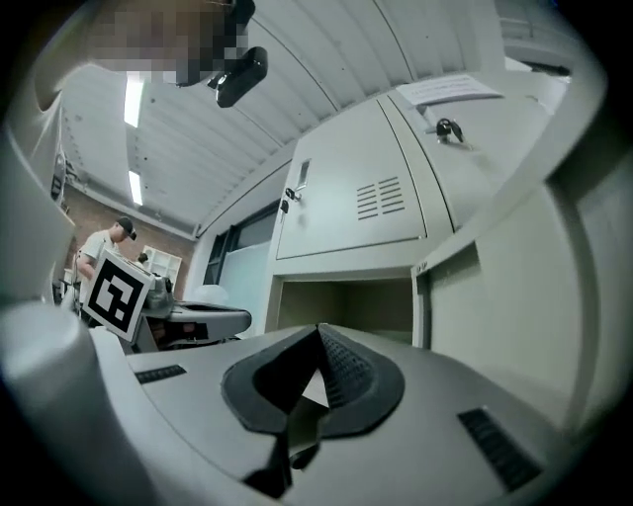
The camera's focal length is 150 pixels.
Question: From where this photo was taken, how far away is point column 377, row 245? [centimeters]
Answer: 18.1 cm, roughly.

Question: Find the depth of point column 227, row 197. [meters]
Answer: 2.357 m from the camera.

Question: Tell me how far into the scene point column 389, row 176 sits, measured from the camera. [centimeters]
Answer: Depth: 19.8 cm.

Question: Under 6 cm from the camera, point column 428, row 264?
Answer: No

